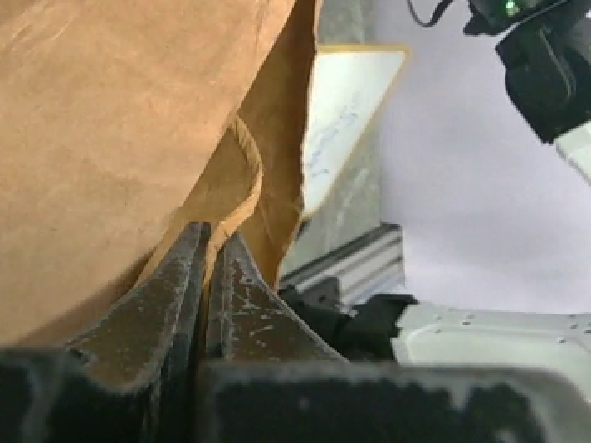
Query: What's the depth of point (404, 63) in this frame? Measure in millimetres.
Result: That's 643 mm.
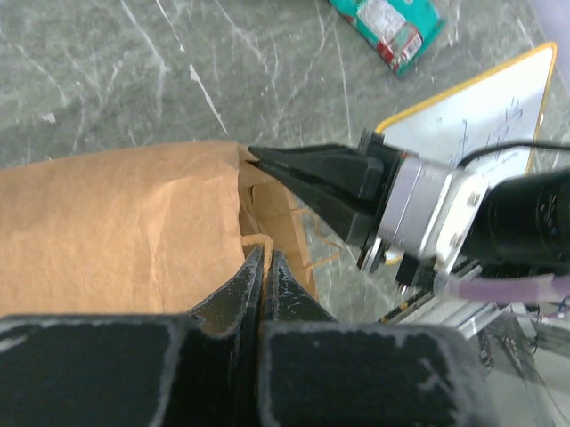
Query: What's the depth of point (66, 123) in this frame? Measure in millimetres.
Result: That's 408 mm.
